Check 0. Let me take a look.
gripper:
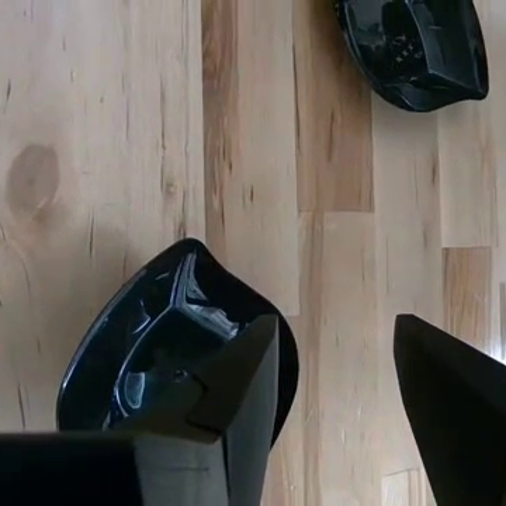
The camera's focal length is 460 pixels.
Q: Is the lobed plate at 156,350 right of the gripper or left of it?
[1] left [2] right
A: [1]
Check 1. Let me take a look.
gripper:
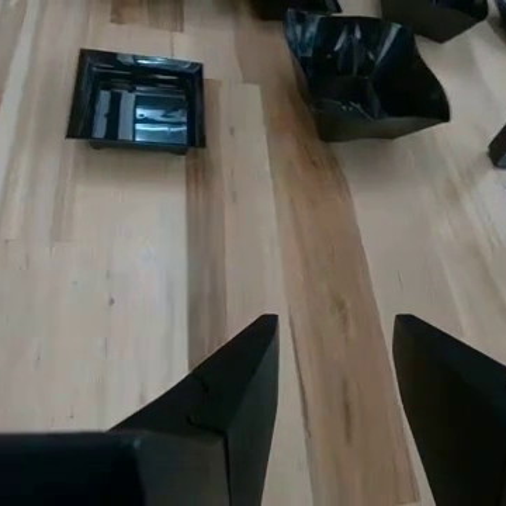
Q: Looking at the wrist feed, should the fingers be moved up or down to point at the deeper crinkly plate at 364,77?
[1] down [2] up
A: [2]
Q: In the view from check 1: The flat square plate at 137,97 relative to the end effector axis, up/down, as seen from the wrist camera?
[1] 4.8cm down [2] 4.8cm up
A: [2]
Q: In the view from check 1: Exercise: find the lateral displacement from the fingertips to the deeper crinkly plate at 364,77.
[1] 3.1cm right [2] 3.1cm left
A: [1]
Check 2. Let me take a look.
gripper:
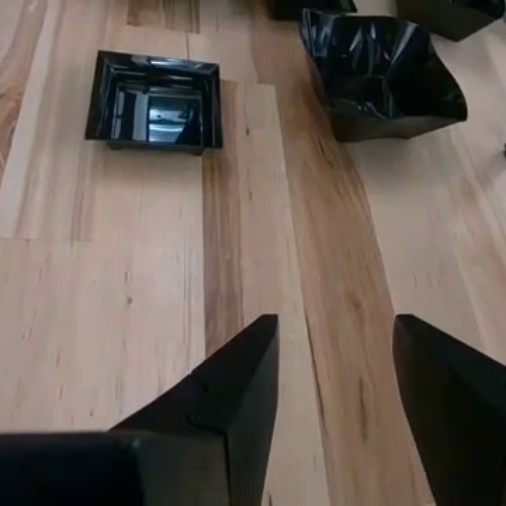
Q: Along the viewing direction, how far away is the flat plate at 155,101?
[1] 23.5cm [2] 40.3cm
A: [1]
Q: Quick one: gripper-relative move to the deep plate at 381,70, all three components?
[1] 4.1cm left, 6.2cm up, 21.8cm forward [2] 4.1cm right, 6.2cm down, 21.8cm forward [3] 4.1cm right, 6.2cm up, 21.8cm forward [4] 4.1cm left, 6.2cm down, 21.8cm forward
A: [3]
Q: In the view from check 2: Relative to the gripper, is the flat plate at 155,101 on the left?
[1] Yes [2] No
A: [1]
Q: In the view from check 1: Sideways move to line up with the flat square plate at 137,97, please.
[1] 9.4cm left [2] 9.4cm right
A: [1]
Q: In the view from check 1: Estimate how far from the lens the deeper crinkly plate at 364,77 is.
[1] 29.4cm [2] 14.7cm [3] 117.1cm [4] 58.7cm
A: [1]
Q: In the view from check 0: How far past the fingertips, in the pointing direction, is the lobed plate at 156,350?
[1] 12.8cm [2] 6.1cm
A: [2]
